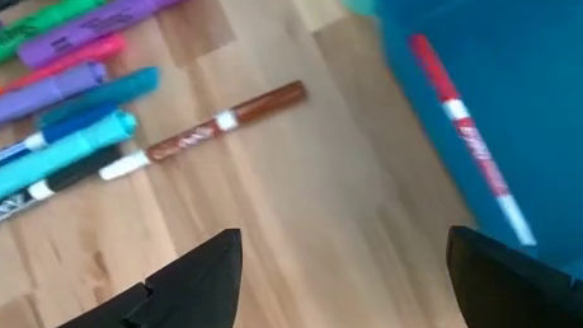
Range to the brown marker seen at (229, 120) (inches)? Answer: Close to 10.0 inches.
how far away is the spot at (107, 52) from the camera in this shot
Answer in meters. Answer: Somewhere near 0.275 meters.
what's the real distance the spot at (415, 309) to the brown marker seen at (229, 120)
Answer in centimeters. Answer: Roughly 15.3 centimeters.
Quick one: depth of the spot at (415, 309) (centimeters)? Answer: 22.2 centimeters, roughly.
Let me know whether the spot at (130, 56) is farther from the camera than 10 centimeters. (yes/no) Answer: yes
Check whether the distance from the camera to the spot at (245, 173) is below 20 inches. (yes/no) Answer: yes
